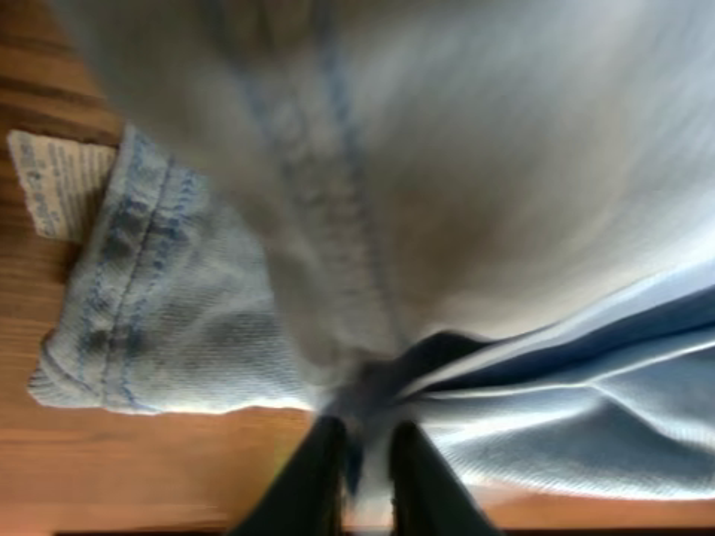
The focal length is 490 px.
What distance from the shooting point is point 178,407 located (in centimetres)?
11.5

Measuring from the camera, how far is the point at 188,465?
0.739ft

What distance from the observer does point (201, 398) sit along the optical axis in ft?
0.373

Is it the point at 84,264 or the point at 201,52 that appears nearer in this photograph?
the point at 201,52

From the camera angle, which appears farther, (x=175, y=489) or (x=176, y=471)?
(x=175, y=489)

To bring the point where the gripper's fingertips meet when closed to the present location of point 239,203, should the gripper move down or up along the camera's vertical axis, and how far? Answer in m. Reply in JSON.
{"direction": "up", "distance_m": 0.046}

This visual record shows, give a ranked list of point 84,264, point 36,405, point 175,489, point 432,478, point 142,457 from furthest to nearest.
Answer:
point 175,489 > point 142,457 > point 36,405 > point 84,264 > point 432,478

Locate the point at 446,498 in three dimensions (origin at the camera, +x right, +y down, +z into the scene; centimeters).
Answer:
(1.1, 3.0, 6.2)

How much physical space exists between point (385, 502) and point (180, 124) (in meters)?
0.080

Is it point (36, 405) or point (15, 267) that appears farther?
point (36, 405)

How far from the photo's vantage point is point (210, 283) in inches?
3.95

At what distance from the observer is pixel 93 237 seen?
92 millimetres

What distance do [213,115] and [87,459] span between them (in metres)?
0.199

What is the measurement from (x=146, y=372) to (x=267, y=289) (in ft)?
0.104

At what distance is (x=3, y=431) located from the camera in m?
0.183

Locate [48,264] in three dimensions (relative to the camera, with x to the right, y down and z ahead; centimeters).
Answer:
(-6.8, -0.1, 10.7)

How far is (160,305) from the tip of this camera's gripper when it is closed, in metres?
0.049

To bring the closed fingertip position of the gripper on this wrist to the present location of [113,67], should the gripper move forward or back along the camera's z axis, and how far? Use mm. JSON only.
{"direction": "back", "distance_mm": 24}

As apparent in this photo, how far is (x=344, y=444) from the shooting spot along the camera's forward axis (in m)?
0.095

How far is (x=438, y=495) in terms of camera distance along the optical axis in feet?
0.205

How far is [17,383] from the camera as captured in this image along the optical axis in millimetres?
152

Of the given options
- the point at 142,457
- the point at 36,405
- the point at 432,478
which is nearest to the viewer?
the point at 432,478

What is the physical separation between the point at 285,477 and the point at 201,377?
0.049 m

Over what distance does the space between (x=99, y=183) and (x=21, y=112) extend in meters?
0.016

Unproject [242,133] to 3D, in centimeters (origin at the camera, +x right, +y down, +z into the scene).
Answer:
(-1.8, -2.1, 7.7)

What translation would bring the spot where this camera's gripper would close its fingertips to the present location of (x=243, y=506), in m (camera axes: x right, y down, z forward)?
(-0.071, 0.111, 0.199)
